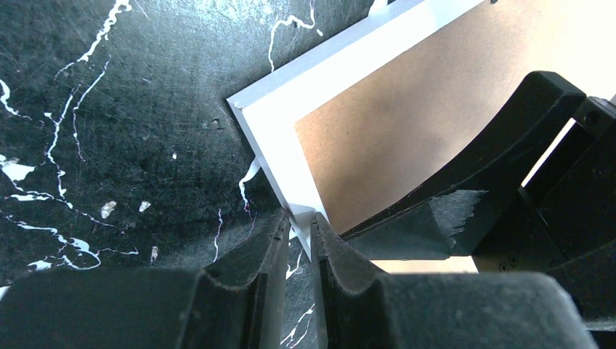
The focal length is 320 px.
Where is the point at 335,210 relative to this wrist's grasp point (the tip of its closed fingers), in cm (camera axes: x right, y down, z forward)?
(2.0, -0.1, 1.4)

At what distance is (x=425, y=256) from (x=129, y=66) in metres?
0.160

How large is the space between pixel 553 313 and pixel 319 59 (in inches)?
4.12

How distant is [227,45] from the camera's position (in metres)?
0.106

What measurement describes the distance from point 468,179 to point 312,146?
0.222 ft

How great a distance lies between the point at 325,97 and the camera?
0.404ft

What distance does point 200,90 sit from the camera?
0.357 ft

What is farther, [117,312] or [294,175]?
[294,175]

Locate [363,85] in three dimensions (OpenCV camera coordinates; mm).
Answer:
(26, -40, 135)

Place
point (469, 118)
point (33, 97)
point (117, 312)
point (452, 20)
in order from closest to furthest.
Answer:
point (117, 312)
point (33, 97)
point (452, 20)
point (469, 118)

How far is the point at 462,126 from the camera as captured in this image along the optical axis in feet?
0.634

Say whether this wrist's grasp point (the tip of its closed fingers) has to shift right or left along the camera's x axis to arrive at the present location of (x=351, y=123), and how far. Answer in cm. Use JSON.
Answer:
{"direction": "right", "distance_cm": 2.5}

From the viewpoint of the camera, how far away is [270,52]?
116 millimetres

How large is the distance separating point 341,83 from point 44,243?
120mm

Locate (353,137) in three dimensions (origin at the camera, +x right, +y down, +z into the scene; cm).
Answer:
(2.4, -1.9, 14.6)

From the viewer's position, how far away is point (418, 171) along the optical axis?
0.189 m

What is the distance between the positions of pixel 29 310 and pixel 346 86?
117 millimetres

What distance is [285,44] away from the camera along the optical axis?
0.386ft

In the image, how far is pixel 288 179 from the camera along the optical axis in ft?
0.438

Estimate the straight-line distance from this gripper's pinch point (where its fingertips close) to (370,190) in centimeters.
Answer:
4.7

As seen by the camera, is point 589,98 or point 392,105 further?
point 392,105

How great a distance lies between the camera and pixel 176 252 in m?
0.135

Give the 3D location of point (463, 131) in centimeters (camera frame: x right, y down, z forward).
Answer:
(10.2, -2.9, 19.6)

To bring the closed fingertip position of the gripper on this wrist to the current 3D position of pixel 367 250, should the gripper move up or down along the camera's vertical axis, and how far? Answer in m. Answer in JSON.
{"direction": "down", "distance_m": 0.020}

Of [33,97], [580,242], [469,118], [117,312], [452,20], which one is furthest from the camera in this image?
[469,118]

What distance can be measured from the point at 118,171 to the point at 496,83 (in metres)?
0.210

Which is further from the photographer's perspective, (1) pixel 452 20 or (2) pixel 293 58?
(1) pixel 452 20
